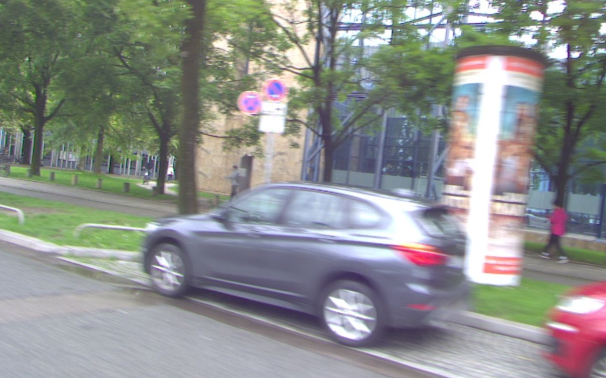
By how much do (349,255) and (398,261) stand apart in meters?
0.52

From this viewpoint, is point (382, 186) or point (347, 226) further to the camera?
point (382, 186)

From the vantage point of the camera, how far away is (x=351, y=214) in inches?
220

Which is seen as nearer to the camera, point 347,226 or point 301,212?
point 347,226

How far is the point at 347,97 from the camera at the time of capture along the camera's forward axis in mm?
24523

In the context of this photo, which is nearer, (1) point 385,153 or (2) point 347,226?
(2) point 347,226

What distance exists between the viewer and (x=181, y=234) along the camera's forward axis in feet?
22.2

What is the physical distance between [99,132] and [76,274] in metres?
29.0

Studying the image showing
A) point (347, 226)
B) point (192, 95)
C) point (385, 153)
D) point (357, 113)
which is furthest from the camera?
point (385, 153)

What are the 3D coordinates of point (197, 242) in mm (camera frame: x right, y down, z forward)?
(-1249, 626, 6583)

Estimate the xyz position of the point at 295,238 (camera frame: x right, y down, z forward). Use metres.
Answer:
(-0.07, 0.52, 5.81)

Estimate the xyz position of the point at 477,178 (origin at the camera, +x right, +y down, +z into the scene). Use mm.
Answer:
(2820, -161, 8396)

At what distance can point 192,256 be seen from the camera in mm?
6665

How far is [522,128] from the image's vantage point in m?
8.32

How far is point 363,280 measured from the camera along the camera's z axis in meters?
5.45

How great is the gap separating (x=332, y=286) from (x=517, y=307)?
3.04 meters

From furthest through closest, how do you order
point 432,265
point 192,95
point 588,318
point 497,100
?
1. point 192,95
2. point 497,100
3. point 432,265
4. point 588,318

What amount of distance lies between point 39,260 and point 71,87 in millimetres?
14060

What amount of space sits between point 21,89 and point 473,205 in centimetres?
2408

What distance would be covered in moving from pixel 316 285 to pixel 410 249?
3.62ft

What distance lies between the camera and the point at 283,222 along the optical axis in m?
5.86

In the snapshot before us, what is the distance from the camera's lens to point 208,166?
1419 inches

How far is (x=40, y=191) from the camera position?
1986 cm
